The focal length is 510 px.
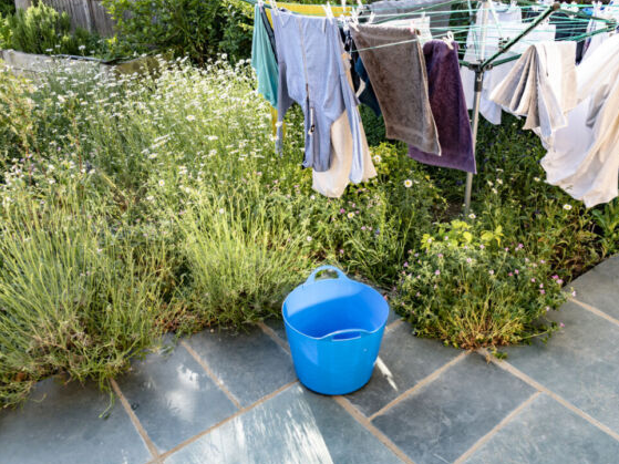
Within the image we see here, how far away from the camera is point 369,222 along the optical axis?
3.24m

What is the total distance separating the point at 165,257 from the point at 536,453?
2170 millimetres

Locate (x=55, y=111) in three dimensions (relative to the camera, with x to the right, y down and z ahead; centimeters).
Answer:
(-235, -112, 484)

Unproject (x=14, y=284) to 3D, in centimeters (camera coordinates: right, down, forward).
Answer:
(-139, 25, 250)

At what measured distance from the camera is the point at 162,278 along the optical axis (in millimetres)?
2936

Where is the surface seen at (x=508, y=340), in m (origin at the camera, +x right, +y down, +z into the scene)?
(1.05, 0.57, 2.63)

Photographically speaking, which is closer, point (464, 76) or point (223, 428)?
point (223, 428)

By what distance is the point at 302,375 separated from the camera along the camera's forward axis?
2.40 metres

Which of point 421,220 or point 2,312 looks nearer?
point 2,312

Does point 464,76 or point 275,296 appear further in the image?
point 464,76

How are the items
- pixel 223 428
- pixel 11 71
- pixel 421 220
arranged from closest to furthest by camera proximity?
pixel 223 428, pixel 421 220, pixel 11 71

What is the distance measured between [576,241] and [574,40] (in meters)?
1.31

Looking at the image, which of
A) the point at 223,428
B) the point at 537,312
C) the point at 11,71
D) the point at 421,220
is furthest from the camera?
the point at 11,71

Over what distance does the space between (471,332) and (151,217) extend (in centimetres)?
213

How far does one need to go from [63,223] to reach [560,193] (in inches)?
120

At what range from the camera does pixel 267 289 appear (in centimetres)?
286

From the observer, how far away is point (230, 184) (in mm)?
3371

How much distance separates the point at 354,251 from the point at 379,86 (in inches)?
42.7

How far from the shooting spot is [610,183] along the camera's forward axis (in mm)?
2843

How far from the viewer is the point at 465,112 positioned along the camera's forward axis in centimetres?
244

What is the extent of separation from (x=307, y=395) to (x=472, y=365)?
84cm

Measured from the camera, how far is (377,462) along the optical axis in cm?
205

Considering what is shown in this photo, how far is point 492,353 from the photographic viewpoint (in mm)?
2559
